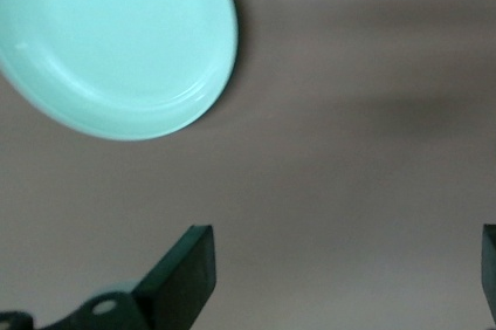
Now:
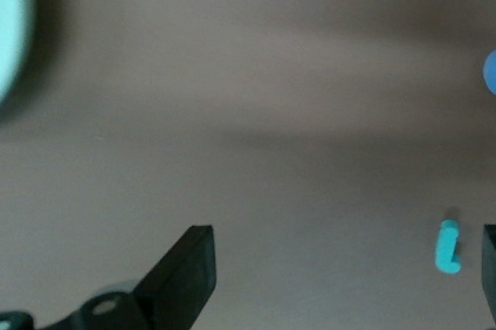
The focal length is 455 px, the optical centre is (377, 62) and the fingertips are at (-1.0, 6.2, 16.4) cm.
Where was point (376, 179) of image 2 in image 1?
[458, 114]
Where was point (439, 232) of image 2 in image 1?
out of view
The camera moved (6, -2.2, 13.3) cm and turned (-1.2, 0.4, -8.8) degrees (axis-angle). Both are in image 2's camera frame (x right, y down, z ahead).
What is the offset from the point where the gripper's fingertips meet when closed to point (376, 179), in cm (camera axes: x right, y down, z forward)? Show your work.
Match in image 1: (458, 114)
Lens distortion: small
Without the rotation = (458, 114) rotated by (1.2, -0.4, 8.8) degrees = (446, 116)
Parallax in x = 446 - 376 = 70 px
Pixels from centre = 446 - 377 = 69 px
Depth = (focal length * move right - pixels from centre * move ahead) / parallax = (455 * 6 - 69 * 13.3) / 70 = (2730 - 917.7) / 70 = 1812.3 / 70 = 25.9 cm
Right of the camera = (x - centre x) * depth / focal length = (376 - 377) * 25.9 / 455 = -0.1 cm
Down from the camera = (y - centre y) * depth / focal length = (179 - 62) * 25.9 / 455 = 6.7 cm
Offset = (right, down, depth) - fingertips = (-0.1, 6.7, 25.9) - (-1.0, 6.2, 16.4) = (0.9, 0.5, 9.5) cm
Would the fingertips close on that exact spot? no
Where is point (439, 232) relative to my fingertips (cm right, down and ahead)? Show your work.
Match in image 1: out of view, so can't triangulate
Depth ~ 26.7 cm
Right of the camera = (x - centre x) * depth / focal length = (439 - 377) * 26.7 / 455 = 3.6 cm
Down from the camera = (y - centre y) * depth / focal length = (232 - 62) * 26.7 / 455 = 10.0 cm
Offset = (right, down, depth) - fingertips = (3.6, 10.0, 26.7) - (-1.0, 6.2, 16.4) = (4.6, 3.8, 10.3) cm
Would the fingertips close on that exact spot? no
